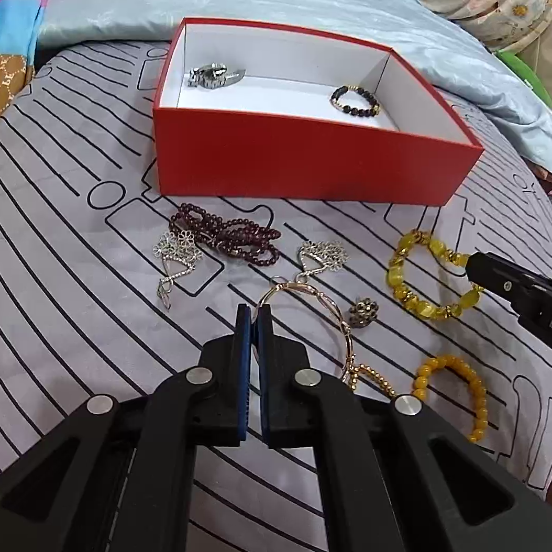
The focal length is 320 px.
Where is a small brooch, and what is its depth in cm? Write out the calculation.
Location: (362, 312)
Endpoints: (350, 326), (373, 300)
Size in pixels = √((373 - 350)² + (326 - 300)²) = 35 px
True size ≈ 1.9 cm
Depth = focal length · true size / size in pixels = 320 · 1.9 / 35 = 17.4 cm
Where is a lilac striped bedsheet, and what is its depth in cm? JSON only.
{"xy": [43, 308], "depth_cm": 14.5}
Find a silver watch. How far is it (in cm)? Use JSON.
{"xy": [212, 75], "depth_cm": 29.2}
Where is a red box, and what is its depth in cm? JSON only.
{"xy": [306, 162], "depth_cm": 19.0}
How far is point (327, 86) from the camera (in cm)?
33.2
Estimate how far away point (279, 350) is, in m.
0.092
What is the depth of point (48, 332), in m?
0.139
